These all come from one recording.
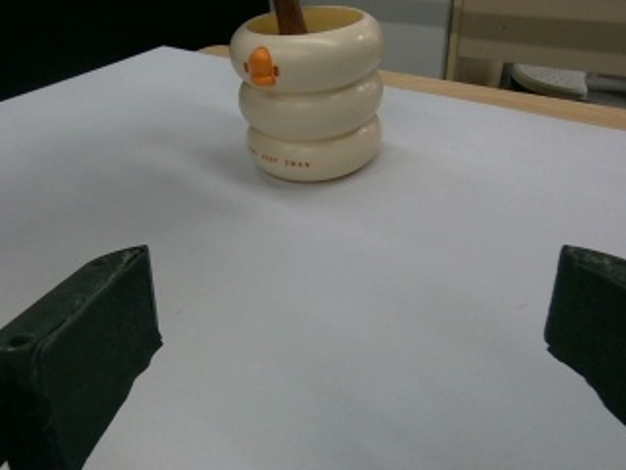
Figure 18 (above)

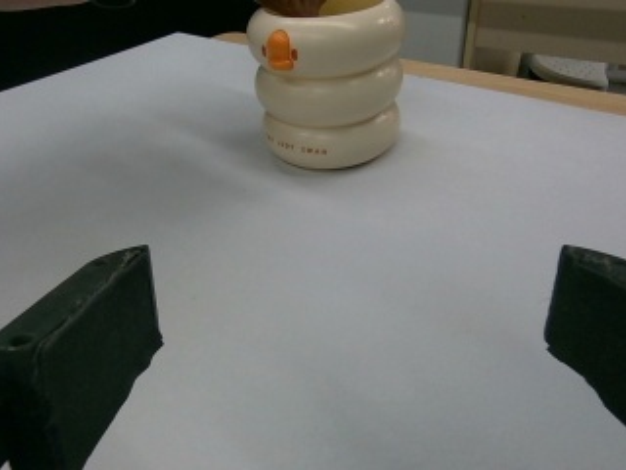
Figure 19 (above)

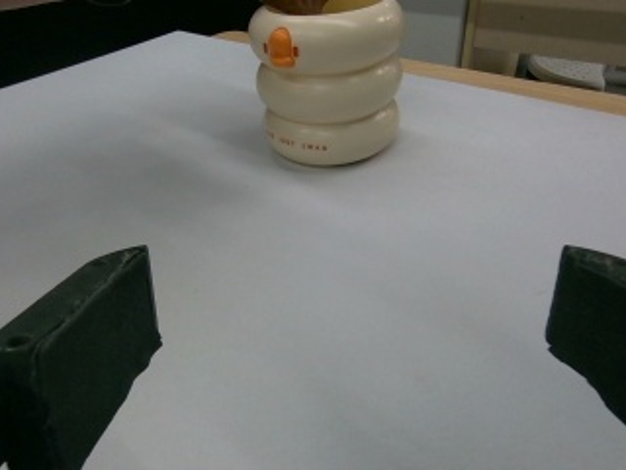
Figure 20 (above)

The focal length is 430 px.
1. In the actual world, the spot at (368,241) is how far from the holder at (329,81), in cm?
10.3 cm
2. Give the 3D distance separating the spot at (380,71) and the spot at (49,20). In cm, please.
76.6 cm
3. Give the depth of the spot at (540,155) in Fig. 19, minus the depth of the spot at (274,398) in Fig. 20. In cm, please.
12.4 cm
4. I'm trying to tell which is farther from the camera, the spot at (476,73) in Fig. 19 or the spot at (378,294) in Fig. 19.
The spot at (476,73) in Fig. 19
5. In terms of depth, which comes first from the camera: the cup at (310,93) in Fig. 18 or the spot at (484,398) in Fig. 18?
The spot at (484,398) in Fig. 18
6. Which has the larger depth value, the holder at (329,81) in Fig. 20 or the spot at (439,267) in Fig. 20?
The holder at (329,81) in Fig. 20
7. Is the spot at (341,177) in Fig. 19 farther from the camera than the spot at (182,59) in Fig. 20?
No
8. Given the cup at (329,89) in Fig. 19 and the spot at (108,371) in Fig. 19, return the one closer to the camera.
The spot at (108,371) in Fig. 19
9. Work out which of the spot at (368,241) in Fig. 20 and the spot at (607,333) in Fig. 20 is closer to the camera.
The spot at (607,333) in Fig. 20
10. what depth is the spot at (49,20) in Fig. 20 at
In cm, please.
76.0 cm
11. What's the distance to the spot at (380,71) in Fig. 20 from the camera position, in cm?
27.0 cm
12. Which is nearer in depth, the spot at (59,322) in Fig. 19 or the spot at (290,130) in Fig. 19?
The spot at (59,322) in Fig. 19
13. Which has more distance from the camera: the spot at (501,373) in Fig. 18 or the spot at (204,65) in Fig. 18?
The spot at (204,65) in Fig. 18
